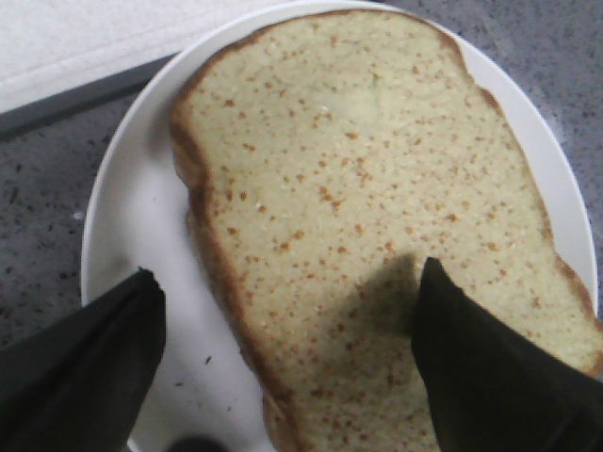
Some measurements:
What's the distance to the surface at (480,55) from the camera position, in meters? 0.18 meters, roughly.
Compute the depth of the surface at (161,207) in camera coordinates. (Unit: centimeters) Maybe 15 centimeters.
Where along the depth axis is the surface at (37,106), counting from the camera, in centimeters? Its depth is about 14 centimeters.
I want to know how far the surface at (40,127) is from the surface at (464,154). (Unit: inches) Estimated: 5 inches.
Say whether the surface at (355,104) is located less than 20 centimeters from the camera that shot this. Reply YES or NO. YES
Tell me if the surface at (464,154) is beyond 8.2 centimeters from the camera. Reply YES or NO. YES
